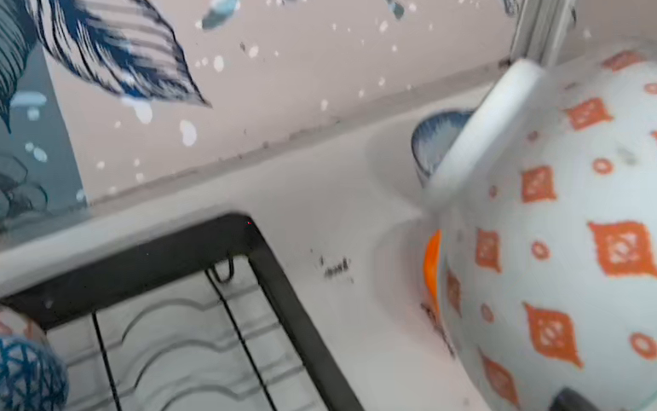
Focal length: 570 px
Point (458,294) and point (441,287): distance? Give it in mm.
13 mm
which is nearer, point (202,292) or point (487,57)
point (202,292)
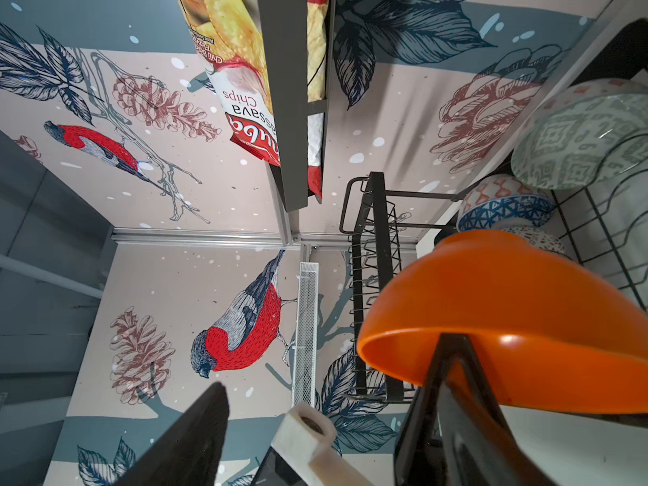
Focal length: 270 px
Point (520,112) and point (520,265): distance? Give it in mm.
501 mm
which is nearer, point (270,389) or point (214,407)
point (214,407)
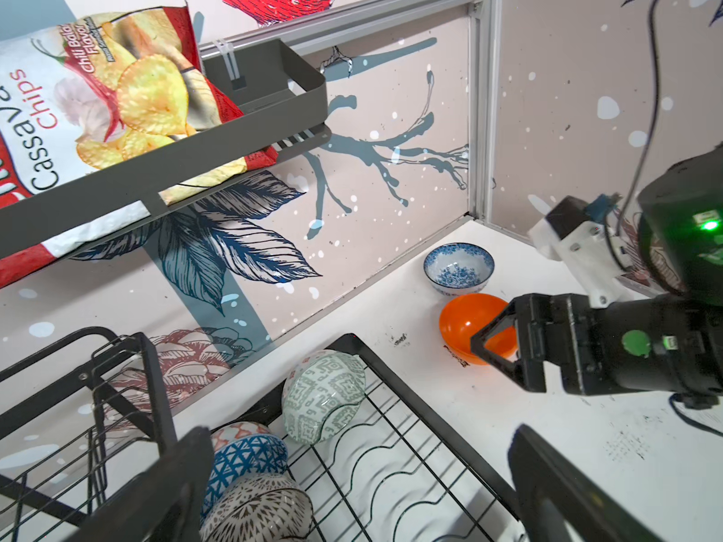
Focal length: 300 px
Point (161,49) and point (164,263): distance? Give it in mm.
281 mm
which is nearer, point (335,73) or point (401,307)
point (335,73)
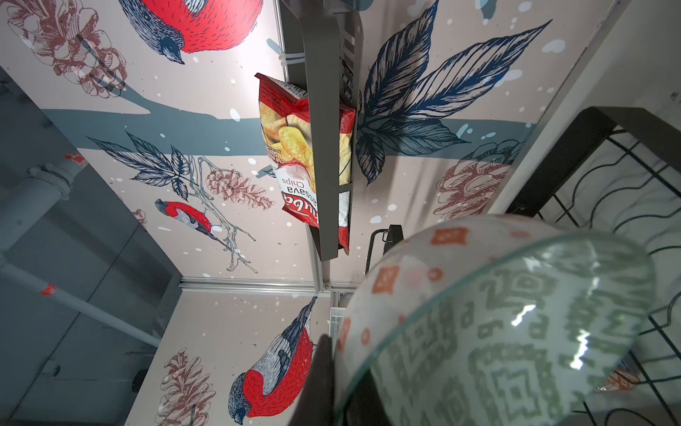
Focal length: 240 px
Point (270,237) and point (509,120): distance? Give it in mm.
646 mm
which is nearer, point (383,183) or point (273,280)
point (383,183)
